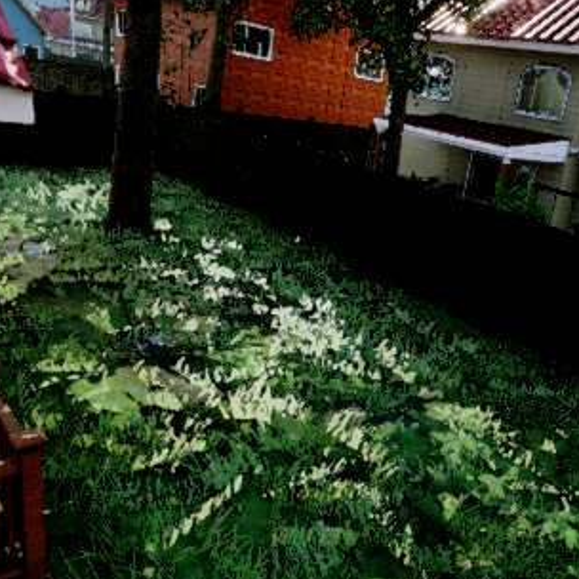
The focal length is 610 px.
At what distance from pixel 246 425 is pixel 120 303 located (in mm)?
4349

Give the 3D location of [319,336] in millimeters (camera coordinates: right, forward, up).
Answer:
(561, 10488, -812)

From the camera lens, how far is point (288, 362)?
924 centimetres

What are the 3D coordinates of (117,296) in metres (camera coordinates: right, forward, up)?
(-2.85, 11.27, -0.15)

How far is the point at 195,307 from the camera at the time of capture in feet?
36.8

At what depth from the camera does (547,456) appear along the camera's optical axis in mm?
7171

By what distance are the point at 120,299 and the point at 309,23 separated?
21.8 metres

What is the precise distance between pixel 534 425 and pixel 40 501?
617cm

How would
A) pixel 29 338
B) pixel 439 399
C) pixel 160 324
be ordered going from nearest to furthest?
pixel 439 399 → pixel 29 338 → pixel 160 324

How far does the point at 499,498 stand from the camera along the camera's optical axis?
6.39 metres

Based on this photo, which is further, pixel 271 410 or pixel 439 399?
pixel 439 399

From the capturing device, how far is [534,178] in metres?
19.6

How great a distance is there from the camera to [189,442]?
7212 mm

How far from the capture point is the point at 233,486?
21.3 ft

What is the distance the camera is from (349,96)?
108ft

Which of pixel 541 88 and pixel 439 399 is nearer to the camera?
pixel 439 399

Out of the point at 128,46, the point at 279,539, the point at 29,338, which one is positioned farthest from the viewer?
the point at 128,46

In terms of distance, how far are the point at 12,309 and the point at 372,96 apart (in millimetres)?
27160

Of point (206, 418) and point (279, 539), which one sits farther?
point (206, 418)

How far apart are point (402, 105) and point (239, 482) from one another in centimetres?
1120

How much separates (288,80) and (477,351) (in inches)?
931

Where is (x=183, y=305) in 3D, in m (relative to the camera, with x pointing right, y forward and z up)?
(-1.70, 10.92, -0.30)

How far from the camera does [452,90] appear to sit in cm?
2238
